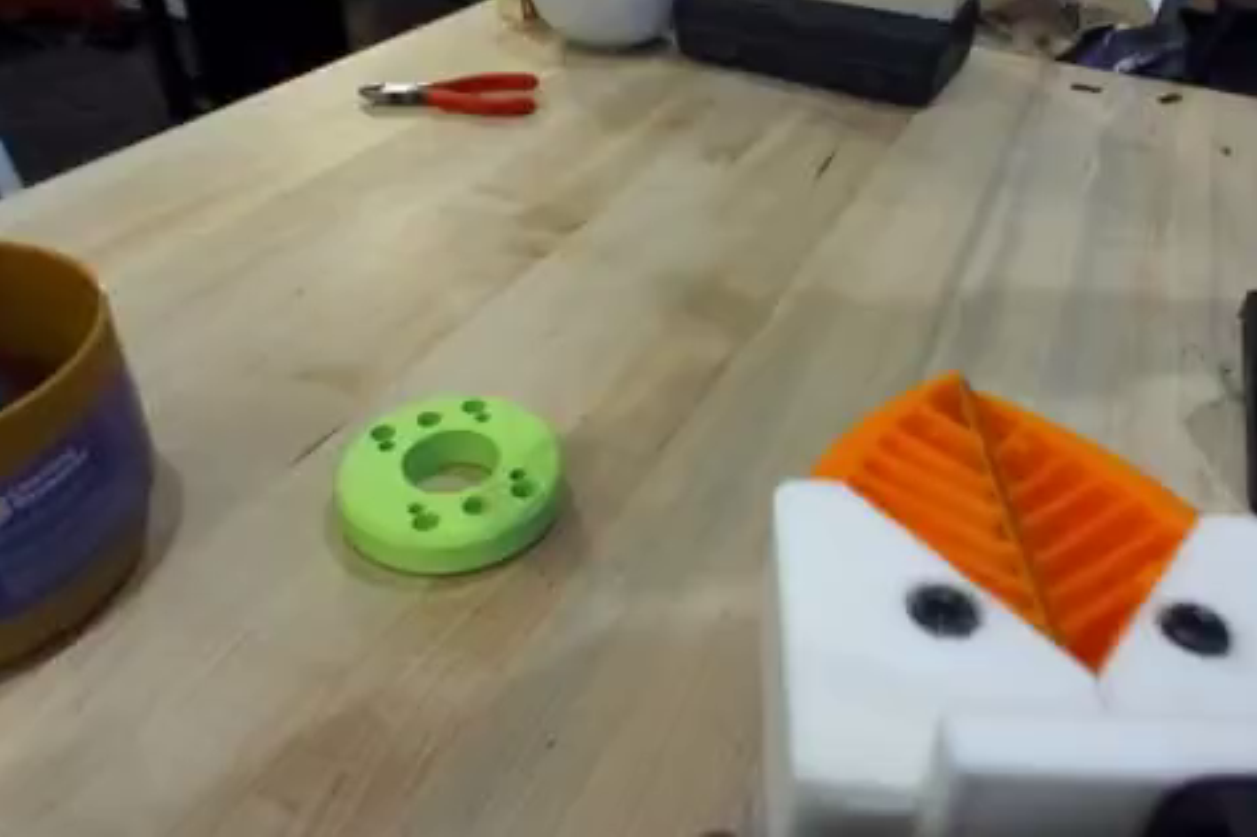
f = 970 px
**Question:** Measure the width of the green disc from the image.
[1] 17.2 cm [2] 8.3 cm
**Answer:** [2]

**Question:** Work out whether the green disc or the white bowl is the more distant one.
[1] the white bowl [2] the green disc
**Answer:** [1]

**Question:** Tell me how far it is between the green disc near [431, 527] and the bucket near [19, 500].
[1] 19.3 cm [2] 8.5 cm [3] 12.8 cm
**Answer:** [3]

